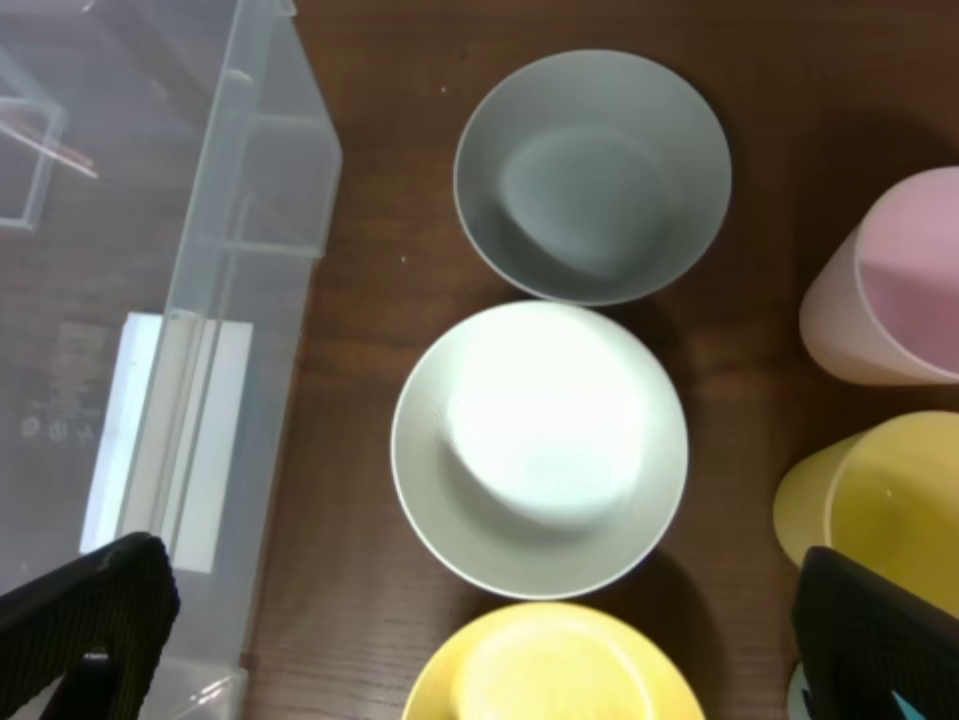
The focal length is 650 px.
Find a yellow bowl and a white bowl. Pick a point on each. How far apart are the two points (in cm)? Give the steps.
Yellow bowl: pixel (548, 661), depth ≈ 28.6 cm
White bowl: pixel (540, 431), depth ≈ 30.5 cm
Gap in the image plane ≈ 10.0 cm
Depth gap = 30.5 - 28.6 = 1.9 cm
Total distance = sqrt(gap in the image plane^2 + depth gap^2) = sqrt(10.0^2 + 1.9^2) = 10.2 cm
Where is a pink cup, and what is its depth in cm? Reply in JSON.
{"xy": [952, 297], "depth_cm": 27.4}
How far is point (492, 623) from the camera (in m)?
0.25
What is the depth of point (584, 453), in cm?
30.0
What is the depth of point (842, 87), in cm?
32.2
